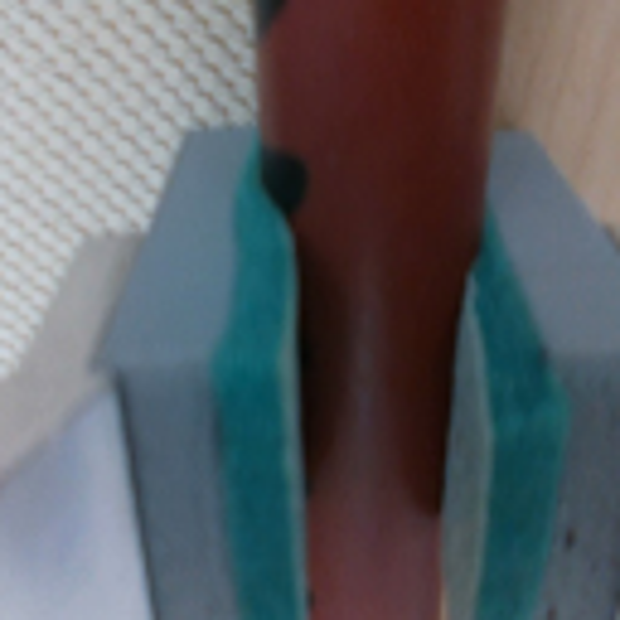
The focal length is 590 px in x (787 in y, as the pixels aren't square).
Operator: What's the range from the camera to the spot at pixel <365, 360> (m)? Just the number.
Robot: 0.060
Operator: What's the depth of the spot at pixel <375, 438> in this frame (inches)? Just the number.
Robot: 2.5
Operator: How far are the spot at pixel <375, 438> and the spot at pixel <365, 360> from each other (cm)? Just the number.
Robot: 0.8
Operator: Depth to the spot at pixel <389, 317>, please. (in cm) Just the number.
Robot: 5.8
